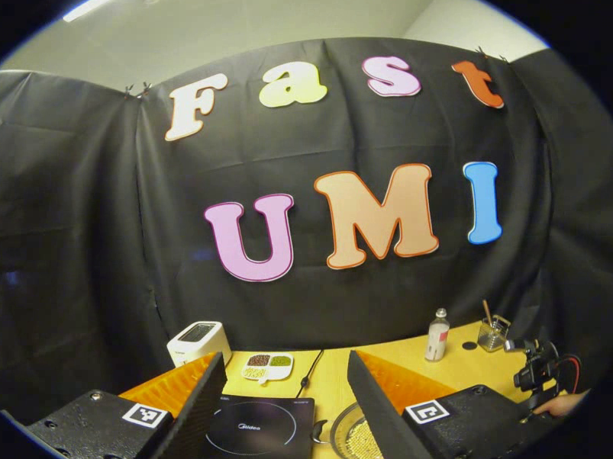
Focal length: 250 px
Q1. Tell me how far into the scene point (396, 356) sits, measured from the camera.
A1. approximately 23.9 inches

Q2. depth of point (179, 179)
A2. approximately 29.4 inches

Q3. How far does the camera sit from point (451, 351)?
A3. approximately 22.2 inches

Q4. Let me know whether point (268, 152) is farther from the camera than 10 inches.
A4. yep

